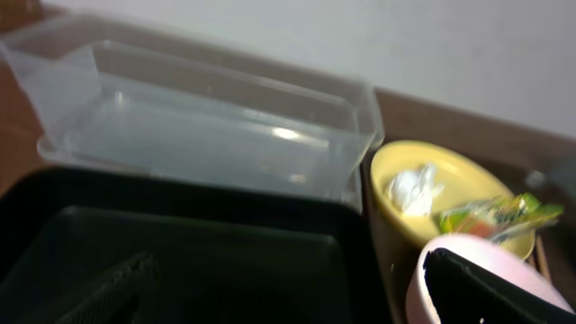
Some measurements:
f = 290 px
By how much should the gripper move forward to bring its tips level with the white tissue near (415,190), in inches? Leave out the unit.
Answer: 7.8
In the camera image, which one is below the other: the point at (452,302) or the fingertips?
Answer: the point at (452,302)
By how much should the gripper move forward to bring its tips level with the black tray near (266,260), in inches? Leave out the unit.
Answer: 4.4
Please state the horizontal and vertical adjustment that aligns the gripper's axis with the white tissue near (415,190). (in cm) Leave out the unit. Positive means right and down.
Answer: +13.4, +9.2
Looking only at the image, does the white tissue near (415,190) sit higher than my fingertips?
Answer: yes
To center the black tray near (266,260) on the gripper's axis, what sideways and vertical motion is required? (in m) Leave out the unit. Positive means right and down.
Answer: -0.019, +0.108
